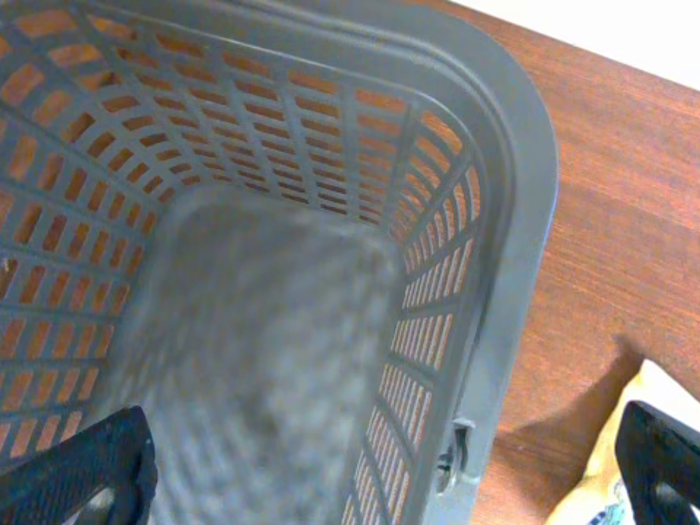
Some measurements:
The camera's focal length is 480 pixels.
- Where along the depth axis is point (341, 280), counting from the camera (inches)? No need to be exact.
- Its depth is about 17in.
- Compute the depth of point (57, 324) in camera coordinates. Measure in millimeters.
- I'd estimate 362mm.
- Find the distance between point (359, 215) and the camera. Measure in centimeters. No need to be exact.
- Roughly 42cm.
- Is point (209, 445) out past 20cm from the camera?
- yes
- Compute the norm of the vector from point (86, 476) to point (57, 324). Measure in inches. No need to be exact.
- I'd say 13in.
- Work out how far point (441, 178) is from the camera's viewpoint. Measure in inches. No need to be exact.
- 10in, roughly.
